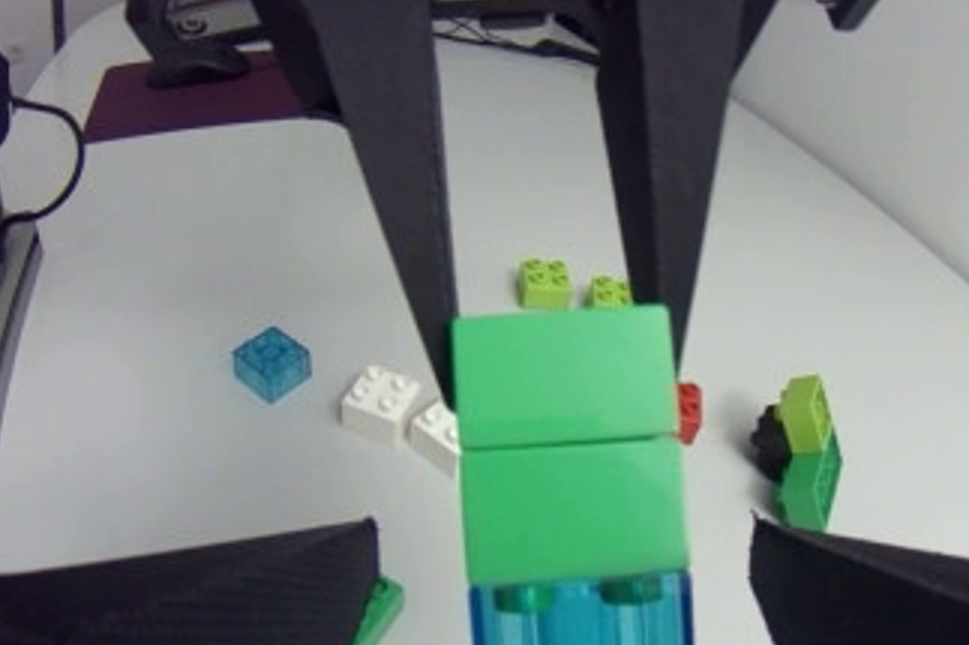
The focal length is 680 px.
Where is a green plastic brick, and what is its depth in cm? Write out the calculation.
Location: (571, 505)
Endpoints: (462, 520), (681, 505)
Span in pixels = √((681 - 462)² + (520 - 505)²) = 220 px
True span ≈ 3.0 cm
Depth = focal length · true span / span in pixels = 680 · 3.0 / 220 = 9.3 cm
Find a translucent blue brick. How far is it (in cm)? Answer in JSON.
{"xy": [583, 640], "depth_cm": 9.3}
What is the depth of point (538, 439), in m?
0.093
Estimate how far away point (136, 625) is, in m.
0.047
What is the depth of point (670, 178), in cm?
10.3
